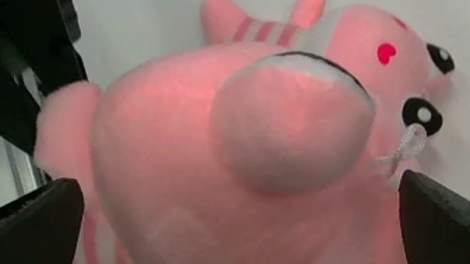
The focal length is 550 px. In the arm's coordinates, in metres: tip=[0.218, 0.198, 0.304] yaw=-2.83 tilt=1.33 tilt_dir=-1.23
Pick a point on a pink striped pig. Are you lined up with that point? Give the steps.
Pink striped pig: pixel (237, 166)
Spot straight below the gripper: (239, 187)
Offset right in the picture ≈ 0.002 m
Offset up in the picture ≈ 0.000 m
Picture right, in the arm's axes = (cos(yaw), sin(yaw)) = (cos(-2.83), sin(-2.83)) = (-0.952, -0.307)
Picture up, in the arm's axes = (-sin(yaw), cos(yaw)) = (0.307, -0.952)
Move = offset right * picture right + offset up * picture up = 0.002 * (-0.952, -0.307) + 0.000 * (0.307, -0.952) = (-0.002, -0.001) m
New position = tip + move = (0.218, 0.198) + (-0.002, -0.001) = (0.216, 0.197) m
Distance to move = sqrt((-0.002)^2 + (-0.001)^2) = 0.002 m
Lined up (within 0.02 m)? 0.002 < 0.02, so yes
